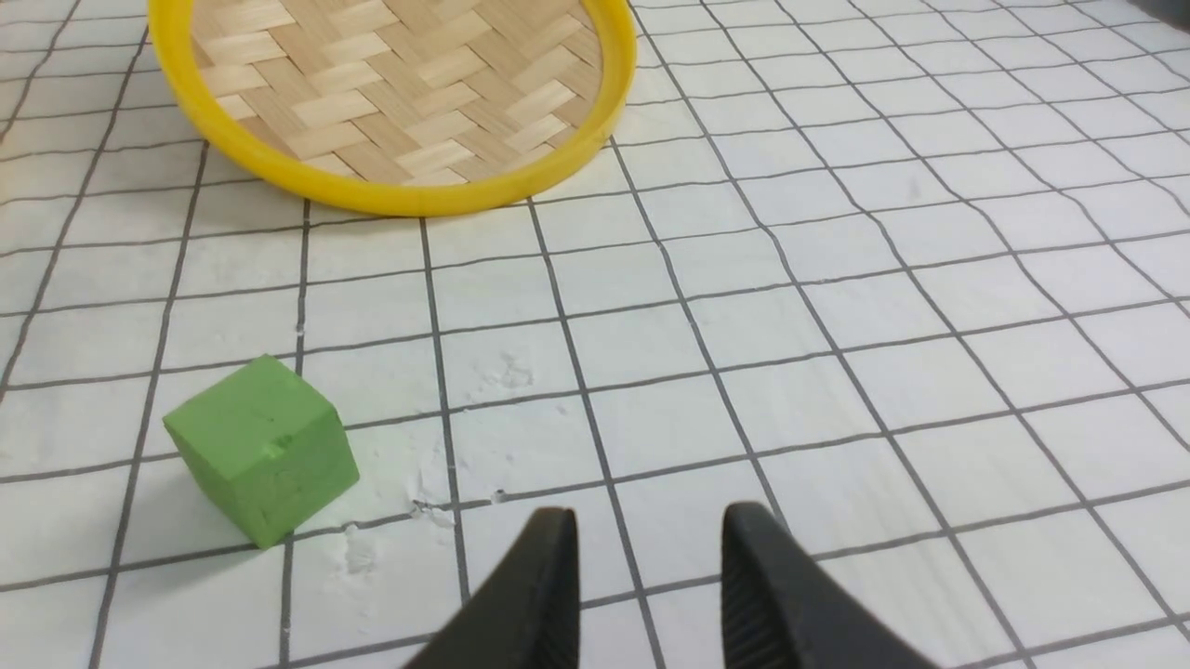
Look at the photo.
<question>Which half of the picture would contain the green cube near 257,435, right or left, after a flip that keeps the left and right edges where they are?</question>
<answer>Left.</answer>
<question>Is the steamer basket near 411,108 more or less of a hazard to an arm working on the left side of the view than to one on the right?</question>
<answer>More.</answer>
